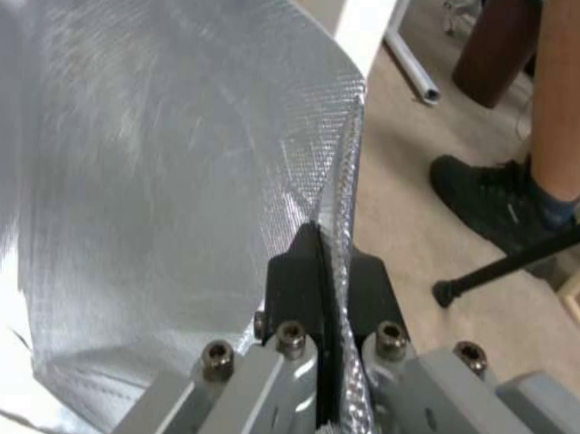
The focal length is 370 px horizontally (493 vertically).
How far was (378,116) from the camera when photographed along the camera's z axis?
85.1 cm

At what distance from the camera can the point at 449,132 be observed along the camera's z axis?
1.00 metres

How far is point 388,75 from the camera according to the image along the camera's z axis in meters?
1.04

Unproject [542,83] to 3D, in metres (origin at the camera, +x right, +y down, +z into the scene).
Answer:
(0.413, -0.165, 0.606)

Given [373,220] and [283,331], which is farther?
[373,220]

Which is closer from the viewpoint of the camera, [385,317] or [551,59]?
[385,317]

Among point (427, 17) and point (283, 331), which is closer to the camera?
point (283, 331)

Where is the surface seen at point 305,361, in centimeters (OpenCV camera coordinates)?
(0.4, 2.7, 9.0)

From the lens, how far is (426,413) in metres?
0.08

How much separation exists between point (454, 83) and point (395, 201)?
2.654ft

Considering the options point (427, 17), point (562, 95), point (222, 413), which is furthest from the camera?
point (427, 17)

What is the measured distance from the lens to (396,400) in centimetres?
8.6

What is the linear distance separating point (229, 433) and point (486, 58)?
1.42 metres

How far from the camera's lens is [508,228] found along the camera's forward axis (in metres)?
0.69

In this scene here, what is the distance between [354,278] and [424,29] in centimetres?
168.3

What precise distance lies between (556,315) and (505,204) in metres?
0.18

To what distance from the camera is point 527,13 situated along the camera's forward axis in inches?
45.17

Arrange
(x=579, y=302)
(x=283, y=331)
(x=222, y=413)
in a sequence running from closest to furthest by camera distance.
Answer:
(x=222, y=413), (x=283, y=331), (x=579, y=302)

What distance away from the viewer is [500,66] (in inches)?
48.53

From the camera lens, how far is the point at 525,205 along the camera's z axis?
2.247 ft

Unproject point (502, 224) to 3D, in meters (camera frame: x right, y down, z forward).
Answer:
(0.397, 0.010, 0.689)

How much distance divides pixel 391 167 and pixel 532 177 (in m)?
0.25
